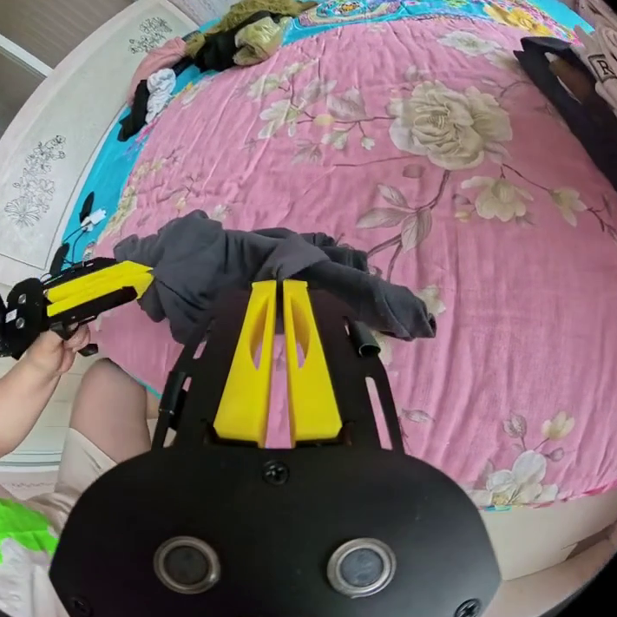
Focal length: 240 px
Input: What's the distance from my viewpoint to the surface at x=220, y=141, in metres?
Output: 0.321 metres
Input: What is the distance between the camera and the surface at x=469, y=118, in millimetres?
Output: 191 millimetres
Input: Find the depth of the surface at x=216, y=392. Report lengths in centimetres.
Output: 6.6 centimetres
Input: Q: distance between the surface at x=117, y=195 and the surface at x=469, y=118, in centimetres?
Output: 74.5 centimetres
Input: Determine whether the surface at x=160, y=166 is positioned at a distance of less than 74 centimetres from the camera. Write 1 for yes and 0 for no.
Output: 1
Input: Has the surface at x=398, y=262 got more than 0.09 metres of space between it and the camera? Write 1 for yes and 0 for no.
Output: 1
